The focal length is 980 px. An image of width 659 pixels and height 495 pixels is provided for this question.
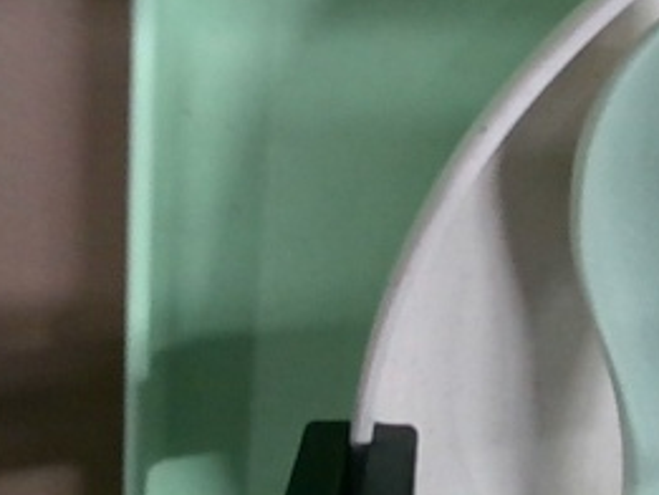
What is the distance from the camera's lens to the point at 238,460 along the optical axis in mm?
182

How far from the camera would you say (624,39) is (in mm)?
157

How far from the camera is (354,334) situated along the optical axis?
0.586ft

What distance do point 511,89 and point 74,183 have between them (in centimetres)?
7.1

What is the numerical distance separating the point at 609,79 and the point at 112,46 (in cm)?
7.9

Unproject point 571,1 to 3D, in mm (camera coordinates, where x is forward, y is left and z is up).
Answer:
(167, -43, 44)

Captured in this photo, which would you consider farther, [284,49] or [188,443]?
[188,443]

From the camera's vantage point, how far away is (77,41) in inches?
6.02

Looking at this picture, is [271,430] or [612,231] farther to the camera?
[271,430]

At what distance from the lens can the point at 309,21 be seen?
0.507 ft

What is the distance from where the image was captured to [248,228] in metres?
0.166

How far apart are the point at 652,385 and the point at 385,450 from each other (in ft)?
0.181

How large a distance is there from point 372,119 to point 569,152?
0.112 feet

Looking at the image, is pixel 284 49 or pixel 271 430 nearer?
pixel 284 49

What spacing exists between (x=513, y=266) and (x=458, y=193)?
33 mm

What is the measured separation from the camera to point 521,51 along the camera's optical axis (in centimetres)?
16.8

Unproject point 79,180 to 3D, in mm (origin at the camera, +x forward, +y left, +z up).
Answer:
(161, 40, 11)

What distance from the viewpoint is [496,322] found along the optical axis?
0.564 feet

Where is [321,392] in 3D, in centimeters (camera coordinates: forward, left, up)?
(18.2, 0.1, -2.6)

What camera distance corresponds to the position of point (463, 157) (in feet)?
0.465
